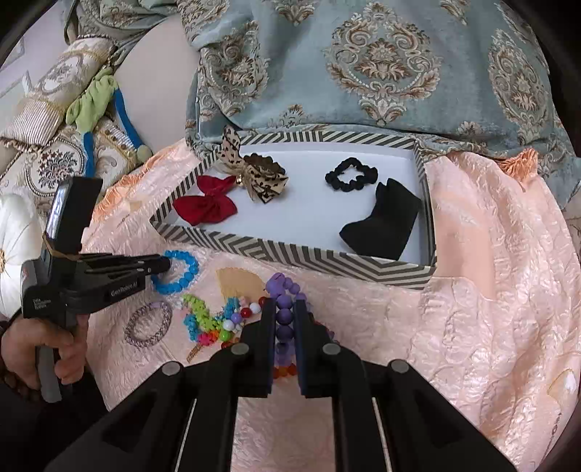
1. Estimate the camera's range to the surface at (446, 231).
183 millimetres
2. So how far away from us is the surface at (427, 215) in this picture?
178 millimetres
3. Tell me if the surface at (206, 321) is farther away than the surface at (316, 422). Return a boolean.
true
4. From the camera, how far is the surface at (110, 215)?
411 millimetres
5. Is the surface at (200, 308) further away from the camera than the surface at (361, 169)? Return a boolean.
false
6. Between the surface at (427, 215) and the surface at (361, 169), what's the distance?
124 millimetres
